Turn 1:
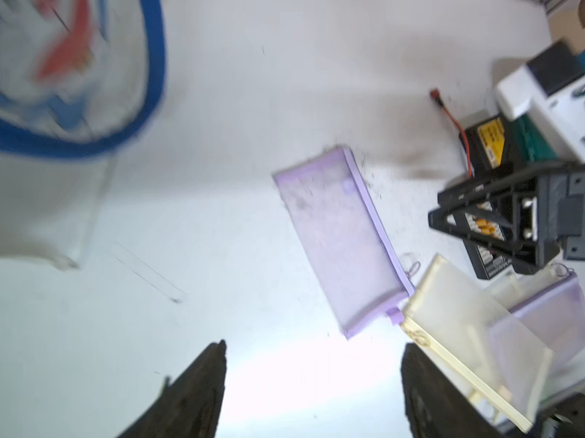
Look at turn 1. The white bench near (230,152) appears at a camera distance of 31.1 cm.
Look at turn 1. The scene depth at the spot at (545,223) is 15.7 cm.
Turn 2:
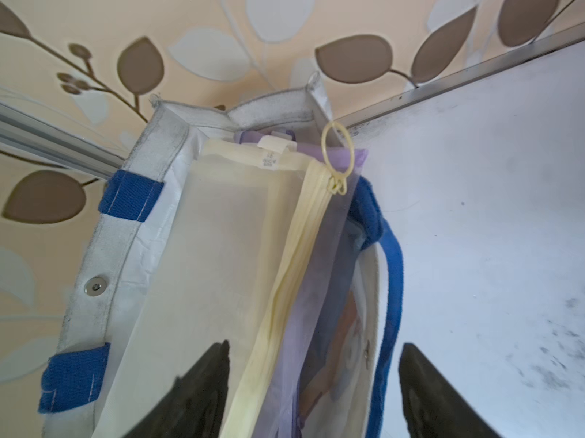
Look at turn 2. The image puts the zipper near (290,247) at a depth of 14.1 cm.
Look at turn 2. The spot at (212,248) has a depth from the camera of 18.1 cm.
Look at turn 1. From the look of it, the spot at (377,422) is 30.4 cm from the camera.
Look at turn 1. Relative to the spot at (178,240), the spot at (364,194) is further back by 4.7 cm.
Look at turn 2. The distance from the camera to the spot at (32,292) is 33.9 cm.
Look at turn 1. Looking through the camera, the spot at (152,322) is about 27.6 cm away.
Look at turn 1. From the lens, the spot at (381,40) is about 37.7 cm away.
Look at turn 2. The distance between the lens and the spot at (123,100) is 34.3 cm.
